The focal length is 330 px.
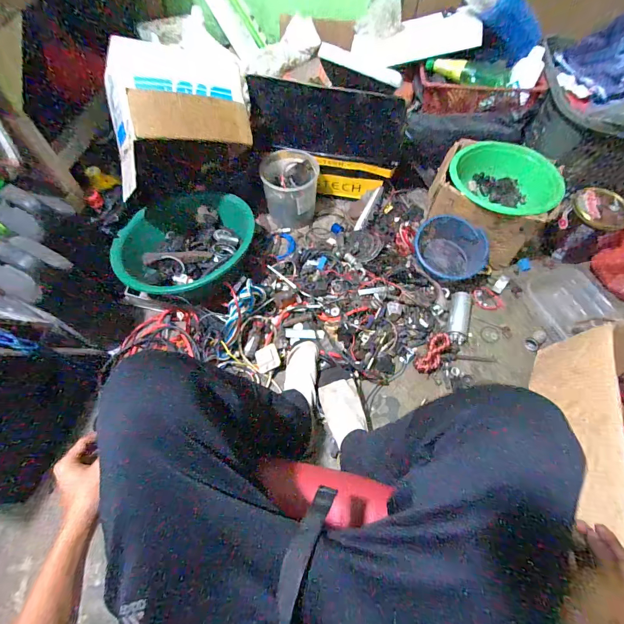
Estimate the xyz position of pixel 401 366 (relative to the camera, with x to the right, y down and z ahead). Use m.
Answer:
(0.223, 0.137, 0.822)

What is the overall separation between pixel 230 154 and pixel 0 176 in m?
0.506

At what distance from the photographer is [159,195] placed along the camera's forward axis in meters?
0.870

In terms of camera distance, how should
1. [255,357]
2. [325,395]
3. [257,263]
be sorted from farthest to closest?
1. [257,263]
2. [255,357]
3. [325,395]

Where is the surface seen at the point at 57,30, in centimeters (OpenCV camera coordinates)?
(-52.7, -58.3, 68.5)

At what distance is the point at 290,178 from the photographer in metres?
0.956

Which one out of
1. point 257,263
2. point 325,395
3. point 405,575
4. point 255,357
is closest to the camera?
point 405,575

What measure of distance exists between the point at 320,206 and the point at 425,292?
450mm

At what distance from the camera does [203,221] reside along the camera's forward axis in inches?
36.38

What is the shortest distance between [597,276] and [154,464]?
3.908 ft

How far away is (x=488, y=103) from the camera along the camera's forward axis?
3.103 feet

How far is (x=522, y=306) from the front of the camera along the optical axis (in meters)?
0.889

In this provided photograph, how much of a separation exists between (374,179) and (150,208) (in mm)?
659

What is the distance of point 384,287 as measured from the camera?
2.957 feet

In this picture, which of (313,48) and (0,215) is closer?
(0,215)

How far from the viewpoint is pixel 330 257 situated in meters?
0.969

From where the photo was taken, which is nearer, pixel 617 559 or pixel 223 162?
pixel 617 559

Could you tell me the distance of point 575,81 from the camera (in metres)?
0.910

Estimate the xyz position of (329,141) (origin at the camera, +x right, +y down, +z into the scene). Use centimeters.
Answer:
(5.2, -50.5, 97.7)

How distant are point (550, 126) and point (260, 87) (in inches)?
31.20

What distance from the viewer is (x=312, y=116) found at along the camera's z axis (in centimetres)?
93.8

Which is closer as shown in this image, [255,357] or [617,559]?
[617,559]

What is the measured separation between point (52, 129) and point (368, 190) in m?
0.817
